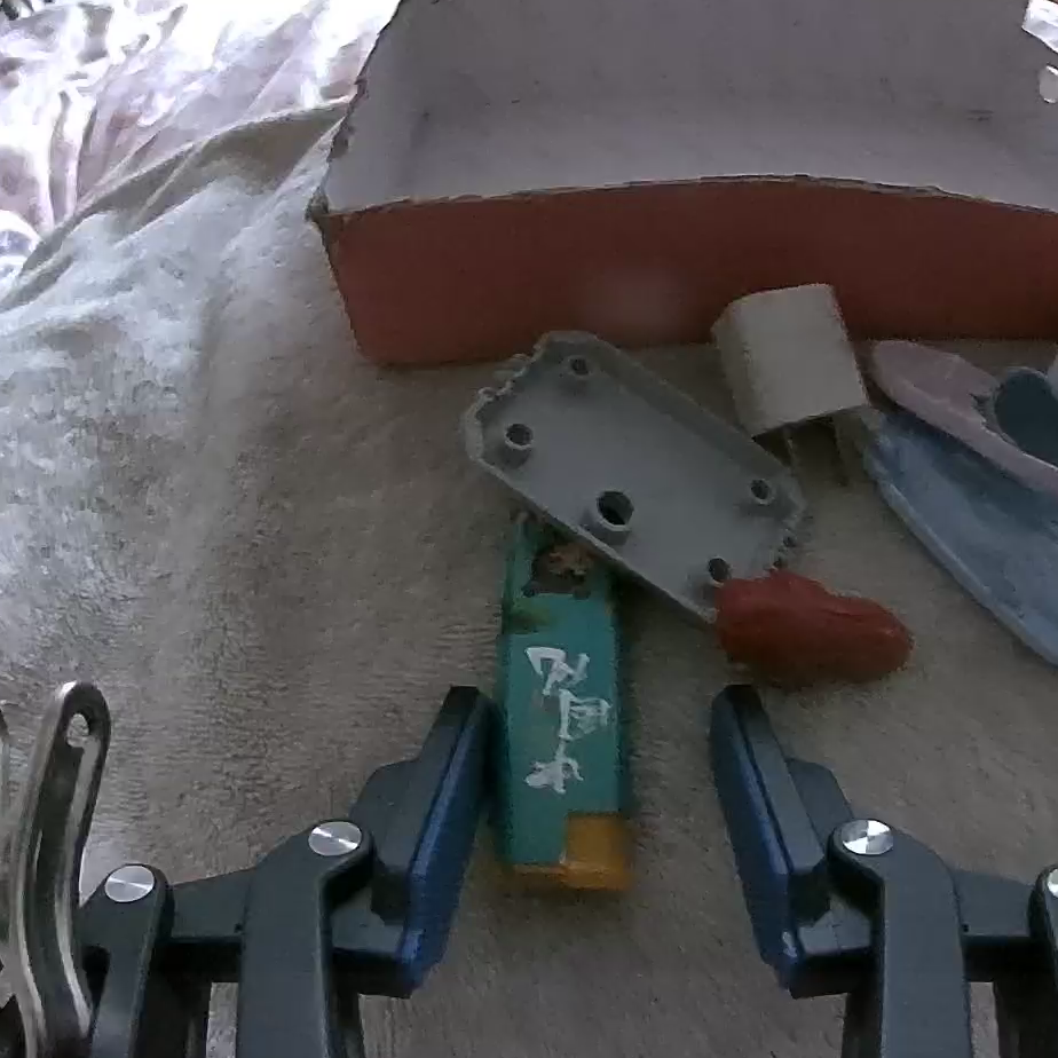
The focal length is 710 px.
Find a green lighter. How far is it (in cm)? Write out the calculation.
Position in the image: (566, 707)
Edges: (499, 705), (622, 699)
Apparent span = sqrt((622 - 499)^2 + (705 - 699)^2) = 123 px
Physical span ≈ 2.1 cm
Distance from the camera = focal length * physical span / apparent span = 710 * 2.1 / 123 = 12.1 cm
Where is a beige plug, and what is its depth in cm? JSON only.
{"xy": [795, 369], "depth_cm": 14.2}
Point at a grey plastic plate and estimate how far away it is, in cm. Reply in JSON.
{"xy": [640, 466], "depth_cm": 14.1}
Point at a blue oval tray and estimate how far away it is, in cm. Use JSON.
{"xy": [1007, 546], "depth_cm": 13.2}
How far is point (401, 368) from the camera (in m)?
0.173
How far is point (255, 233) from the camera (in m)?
0.218
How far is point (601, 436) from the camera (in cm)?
14.1
